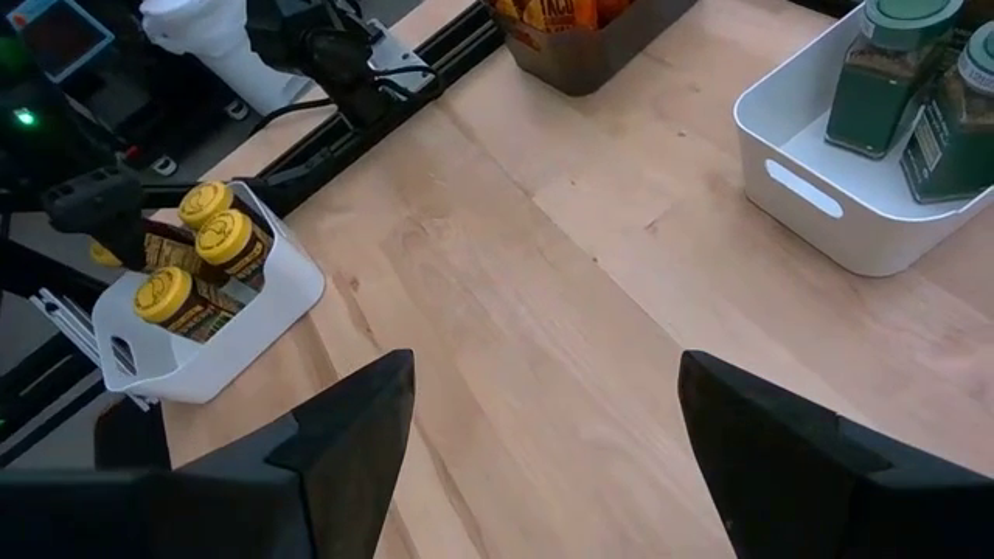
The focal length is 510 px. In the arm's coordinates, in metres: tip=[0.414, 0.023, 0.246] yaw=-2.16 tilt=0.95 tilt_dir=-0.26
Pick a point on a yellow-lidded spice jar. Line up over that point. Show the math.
Yellow-lidded spice jar: pixel (180, 303)
Spot straight below the gripper: (686, 497)
Gap right in the image ~ -0.362 m
Gap up in the image ~ 0.153 m
Image right, in the arm's axes = (cos(yaw), sin(yaw)) = (cos(-2.16), sin(-2.16)) = (-0.556, -0.831)
Image up, in the arm's axes = (-sin(yaw), cos(yaw)) = (0.831, -0.556)
Move = gap right * image right + gap up * image up = -0.362 * (-0.556, -0.831) + 0.153 * (0.831, -0.556) = (0.328, 0.216) m
New position = tip + move = (0.414, 0.023) + (0.328, 0.216) = (0.742, 0.239) m
Distance to move = sqrt(0.328**2 + 0.216**2) = 0.393 m
Lined up to begin with (within 0.02 m)? 0.393 >= 0.02, so no
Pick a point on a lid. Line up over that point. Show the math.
Lid: pixel (903, 31)
Spot straight below the gripper: (686, 497)
Gap right in the image ~ 0.168 m
Gap up in the image ~ 0.223 m
Image right, in the arm's axes = (cos(yaw), sin(yaw)) = (cos(-2.16), sin(-2.16)) = (-0.556, -0.831)
Image up, in the arm's axes = (-sin(yaw), cos(yaw)) = (0.831, -0.556)
Move = gap right * image right + gap up * image up = 0.168 * (-0.556, -0.831) + 0.223 * (0.831, -0.556) = (0.092, -0.264) m
New position = tip + move = (0.414, 0.023) + (0.092, -0.264) = (0.506, -0.241) m
Distance to move = sqrt(0.092**2 + (-0.264)**2) = 0.280 m
Lined up to begin with (within 0.02 m)? 0.280 >= 0.02, so no
